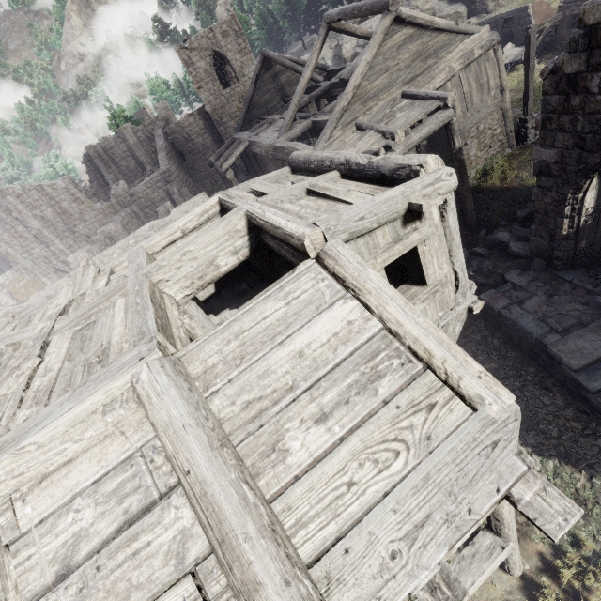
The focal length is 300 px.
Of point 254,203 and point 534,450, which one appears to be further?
point 534,450

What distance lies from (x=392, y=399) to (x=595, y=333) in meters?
8.51

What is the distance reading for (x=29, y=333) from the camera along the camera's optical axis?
17.4 ft

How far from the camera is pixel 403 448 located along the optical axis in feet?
9.05

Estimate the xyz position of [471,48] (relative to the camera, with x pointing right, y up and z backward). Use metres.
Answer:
(7.00, 10.30, -12.28)

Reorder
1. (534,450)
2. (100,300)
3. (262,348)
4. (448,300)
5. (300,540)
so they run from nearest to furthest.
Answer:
(300,540), (262,348), (100,300), (448,300), (534,450)

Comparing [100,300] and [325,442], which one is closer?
[325,442]

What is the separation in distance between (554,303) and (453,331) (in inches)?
213

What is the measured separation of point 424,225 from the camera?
4.54 m

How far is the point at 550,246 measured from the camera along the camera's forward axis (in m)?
9.53

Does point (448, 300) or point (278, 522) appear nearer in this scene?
point (278, 522)

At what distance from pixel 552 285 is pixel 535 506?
8.57 metres

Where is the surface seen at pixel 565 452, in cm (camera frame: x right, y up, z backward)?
(674, -385, -764)

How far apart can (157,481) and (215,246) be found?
3838 millimetres

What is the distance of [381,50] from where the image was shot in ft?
35.8

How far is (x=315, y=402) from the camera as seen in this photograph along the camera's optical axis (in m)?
3.02

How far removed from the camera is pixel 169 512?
2.67 metres

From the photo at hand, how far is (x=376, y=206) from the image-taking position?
404 cm

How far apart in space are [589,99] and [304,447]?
9.42 m

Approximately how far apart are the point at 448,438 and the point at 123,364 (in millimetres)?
3384

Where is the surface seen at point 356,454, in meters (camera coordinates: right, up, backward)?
(0.52, -1.42, -2.79)

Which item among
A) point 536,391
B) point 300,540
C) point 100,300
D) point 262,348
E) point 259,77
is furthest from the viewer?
point 259,77

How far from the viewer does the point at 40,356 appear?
450 centimetres
